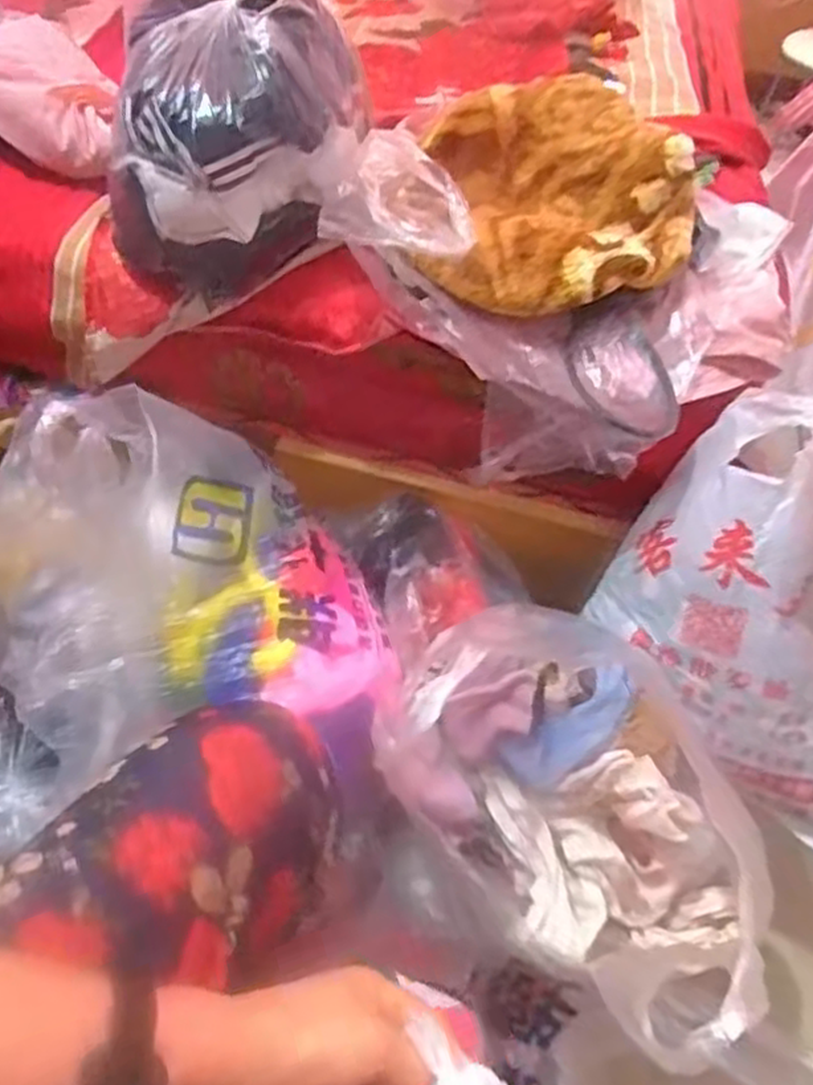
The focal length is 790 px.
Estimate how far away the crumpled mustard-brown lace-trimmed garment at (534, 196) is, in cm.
71.4
